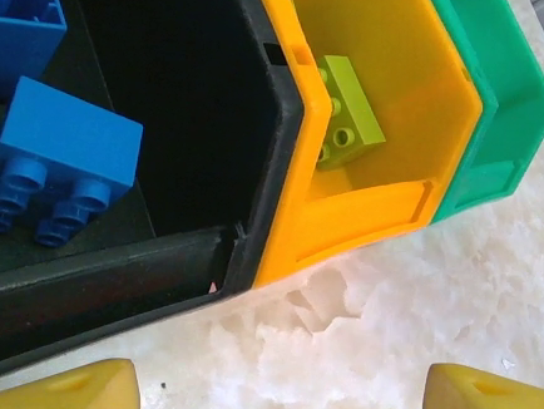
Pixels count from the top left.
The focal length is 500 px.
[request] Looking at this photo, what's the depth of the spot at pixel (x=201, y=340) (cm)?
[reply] The spot at pixel (x=201, y=340) sits about 18.0 centimeters away.
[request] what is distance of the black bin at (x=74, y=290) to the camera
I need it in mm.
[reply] 118 millimeters.
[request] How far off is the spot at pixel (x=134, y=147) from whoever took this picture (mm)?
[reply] Approximately 132 millimeters.
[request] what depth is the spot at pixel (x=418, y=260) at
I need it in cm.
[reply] Roughly 28.7 centimeters from the viewpoint.
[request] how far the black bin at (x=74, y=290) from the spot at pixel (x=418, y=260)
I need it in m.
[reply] Straight line: 0.215 meters.
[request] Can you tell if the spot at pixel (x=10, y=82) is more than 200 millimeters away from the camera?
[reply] no
